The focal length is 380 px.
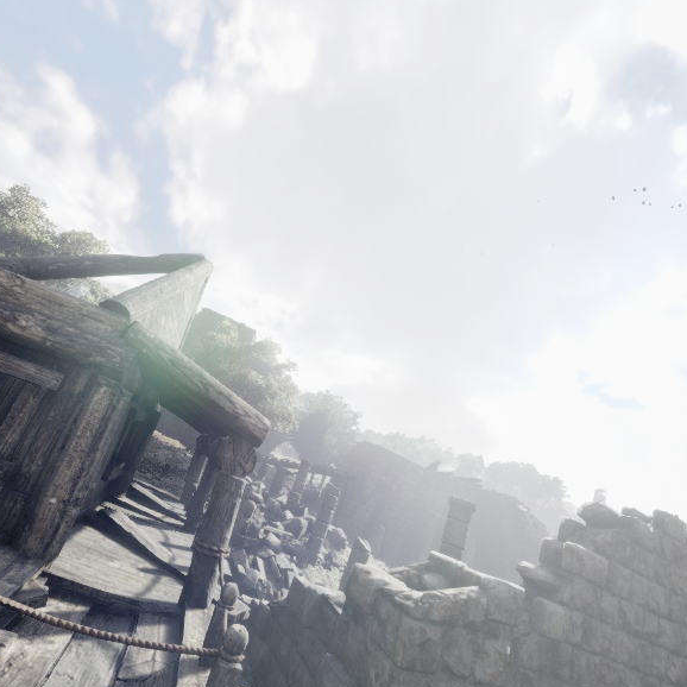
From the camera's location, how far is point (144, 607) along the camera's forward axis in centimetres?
456

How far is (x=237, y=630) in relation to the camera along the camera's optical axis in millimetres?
2983

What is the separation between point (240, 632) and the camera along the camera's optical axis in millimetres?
2978

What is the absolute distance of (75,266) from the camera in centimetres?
793

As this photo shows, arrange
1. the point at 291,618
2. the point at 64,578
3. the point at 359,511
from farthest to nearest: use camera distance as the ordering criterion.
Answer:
the point at 359,511
the point at 291,618
the point at 64,578

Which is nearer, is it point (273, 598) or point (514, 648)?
point (514, 648)

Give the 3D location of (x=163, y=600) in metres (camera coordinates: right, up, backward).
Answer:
(-2.35, -3.38, -4.86)

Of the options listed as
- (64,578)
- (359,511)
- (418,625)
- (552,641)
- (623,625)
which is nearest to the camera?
(418,625)

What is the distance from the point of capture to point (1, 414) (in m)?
9.60

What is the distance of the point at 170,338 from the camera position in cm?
987

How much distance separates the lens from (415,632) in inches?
143

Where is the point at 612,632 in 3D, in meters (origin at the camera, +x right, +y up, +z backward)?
(3.78, -4.08, -5.14)

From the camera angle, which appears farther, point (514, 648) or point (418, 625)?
point (514, 648)

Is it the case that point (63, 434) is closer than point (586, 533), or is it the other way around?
point (63, 434)

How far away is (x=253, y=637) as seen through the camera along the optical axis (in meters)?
7.09

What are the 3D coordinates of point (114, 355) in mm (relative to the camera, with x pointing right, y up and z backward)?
(-3038, -184, -5082)

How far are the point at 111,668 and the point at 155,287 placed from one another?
17.0 feet

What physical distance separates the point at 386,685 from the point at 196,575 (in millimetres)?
2715

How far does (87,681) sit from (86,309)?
4.13m

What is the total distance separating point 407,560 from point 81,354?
26146 millimetres

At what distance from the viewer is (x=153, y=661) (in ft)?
12.0

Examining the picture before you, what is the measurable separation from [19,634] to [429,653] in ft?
12.7

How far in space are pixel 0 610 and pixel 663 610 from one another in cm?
858
